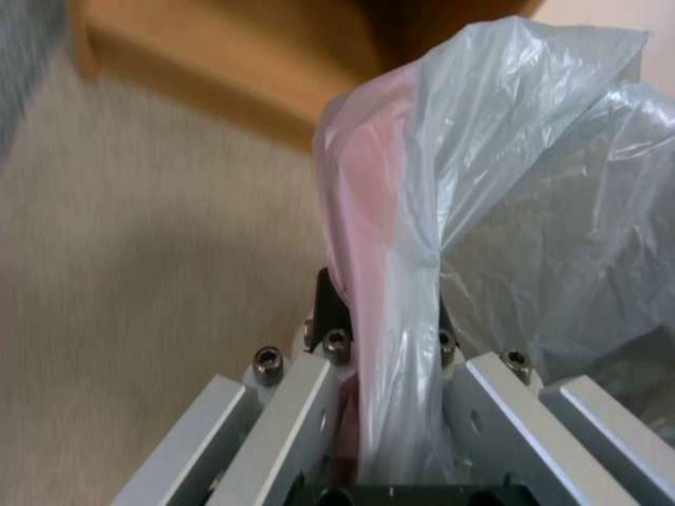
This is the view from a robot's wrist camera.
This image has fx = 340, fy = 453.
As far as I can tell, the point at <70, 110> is 36.1 centimetres from the camera.
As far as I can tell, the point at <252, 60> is 38.9 centimetres from the camera.
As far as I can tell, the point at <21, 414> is 27.9 centimetres from the camera.
